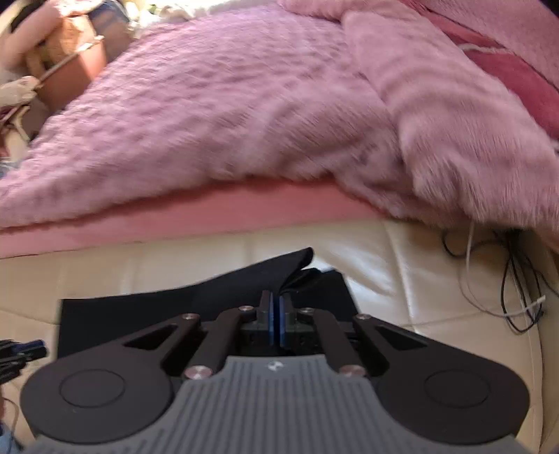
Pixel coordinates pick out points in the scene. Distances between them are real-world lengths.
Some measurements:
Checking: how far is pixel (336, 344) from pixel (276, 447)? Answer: 3.9 cm
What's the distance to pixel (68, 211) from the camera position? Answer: 42.7 cm
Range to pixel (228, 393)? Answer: 4.8 cm
